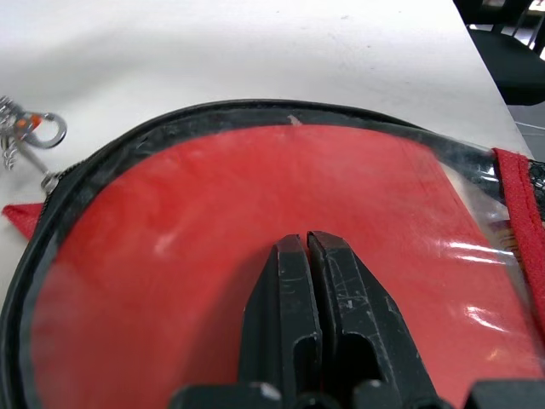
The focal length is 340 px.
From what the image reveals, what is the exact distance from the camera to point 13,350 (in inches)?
3.30

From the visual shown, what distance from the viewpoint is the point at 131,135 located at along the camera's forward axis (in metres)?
0.13

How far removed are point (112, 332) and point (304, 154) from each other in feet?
0.30

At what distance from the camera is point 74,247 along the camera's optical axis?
0.10 metres

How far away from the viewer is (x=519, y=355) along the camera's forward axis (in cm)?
9.2

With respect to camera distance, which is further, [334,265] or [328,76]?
[328,76]

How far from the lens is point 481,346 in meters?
0.09

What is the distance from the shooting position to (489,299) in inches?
3.99

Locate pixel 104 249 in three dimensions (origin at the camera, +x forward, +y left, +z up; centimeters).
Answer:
(10.4, 5.4, -1.3)

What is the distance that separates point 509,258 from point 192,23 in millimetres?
293

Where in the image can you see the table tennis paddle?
[255,221]

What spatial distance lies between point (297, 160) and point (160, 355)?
0.09m

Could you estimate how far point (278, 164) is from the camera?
13.2 centimetres

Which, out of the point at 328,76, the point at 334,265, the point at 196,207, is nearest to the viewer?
the point at 334,265

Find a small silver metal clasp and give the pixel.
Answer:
(30,137)

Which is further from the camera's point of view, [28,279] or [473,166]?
[473,166]

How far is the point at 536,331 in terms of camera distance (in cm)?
9.6

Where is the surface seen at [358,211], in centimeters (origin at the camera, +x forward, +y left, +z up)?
(12.0, -3.0, -0.1)
